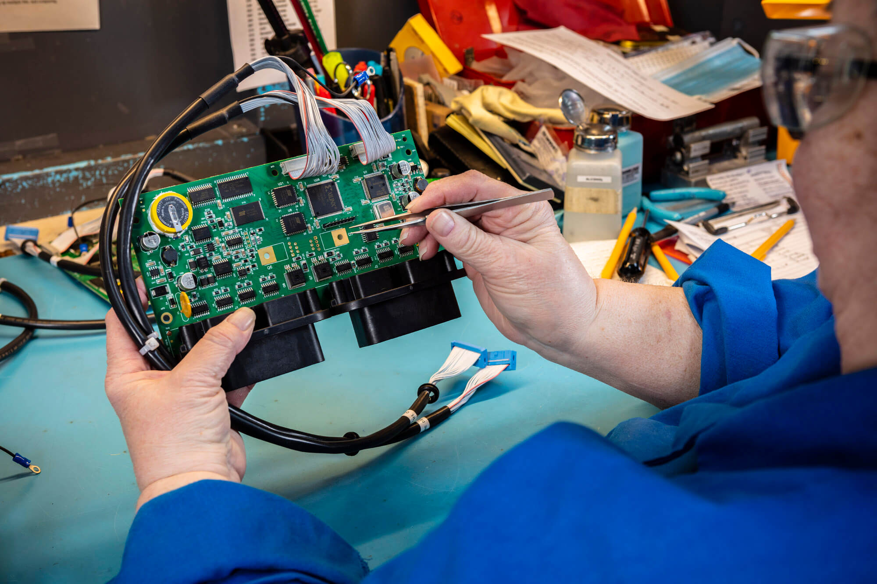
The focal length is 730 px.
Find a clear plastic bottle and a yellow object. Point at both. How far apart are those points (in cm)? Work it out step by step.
Clear plastic bottle: at (593, 185), depth ≈ 69.7 cm
Yellow object: at (424, 45), depth ≈ 91.3 cm
Difference in the image plane ≈ 26.5 cm
Depth difference = 91.3 − 69.7 = 21.6 cm
Distance = √(difference in the image plane² + depth difference²) = √(26.5² + 21.6²) = 34.2 cm
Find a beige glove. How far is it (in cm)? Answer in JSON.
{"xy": [500, 108], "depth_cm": 77.3}
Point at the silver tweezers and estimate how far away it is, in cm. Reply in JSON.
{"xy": [454, 208], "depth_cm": 45.7}
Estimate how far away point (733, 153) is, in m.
0.839
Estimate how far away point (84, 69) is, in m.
0.802
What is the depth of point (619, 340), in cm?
48.6
